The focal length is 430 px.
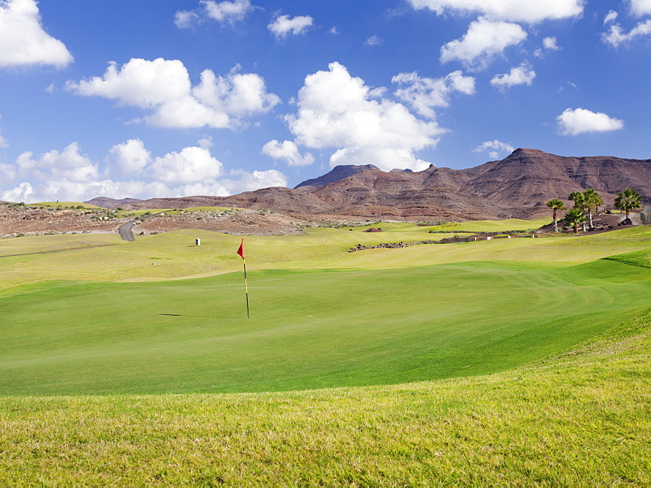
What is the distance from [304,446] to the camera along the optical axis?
6.05 meters

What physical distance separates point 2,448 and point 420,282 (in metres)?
28.9

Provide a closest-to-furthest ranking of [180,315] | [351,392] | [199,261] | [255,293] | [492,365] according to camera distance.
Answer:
[351,392] → [492,365] → [180,315] → [255,293] → [199,261]

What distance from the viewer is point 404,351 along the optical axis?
49.1 ft

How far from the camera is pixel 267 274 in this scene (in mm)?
45469

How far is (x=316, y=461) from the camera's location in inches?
224

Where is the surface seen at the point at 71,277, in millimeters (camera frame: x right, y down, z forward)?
(-26416, 3487, 45266)

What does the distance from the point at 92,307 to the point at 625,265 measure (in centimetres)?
3861

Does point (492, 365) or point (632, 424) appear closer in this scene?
point (632, 424)

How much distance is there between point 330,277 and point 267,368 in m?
25.7

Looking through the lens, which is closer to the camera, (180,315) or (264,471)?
(264,471)

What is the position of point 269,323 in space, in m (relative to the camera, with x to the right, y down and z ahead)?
(-2.84, 4.06, 21.82)

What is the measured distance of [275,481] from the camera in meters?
5.26

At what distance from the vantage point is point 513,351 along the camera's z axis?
13972 millimetres

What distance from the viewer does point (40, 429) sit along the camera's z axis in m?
6.80

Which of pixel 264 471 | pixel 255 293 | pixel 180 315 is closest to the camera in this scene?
pixel 264 471

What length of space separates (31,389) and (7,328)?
12025 millimetres

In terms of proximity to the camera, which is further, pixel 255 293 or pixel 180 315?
pixel 255 293

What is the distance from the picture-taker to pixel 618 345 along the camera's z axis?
11.6 m

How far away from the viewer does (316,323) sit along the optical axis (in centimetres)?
2108

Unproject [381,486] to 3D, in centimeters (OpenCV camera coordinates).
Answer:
(66, 286, 507)

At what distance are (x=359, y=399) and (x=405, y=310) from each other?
50.3 ft

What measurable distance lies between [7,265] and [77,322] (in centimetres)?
4393
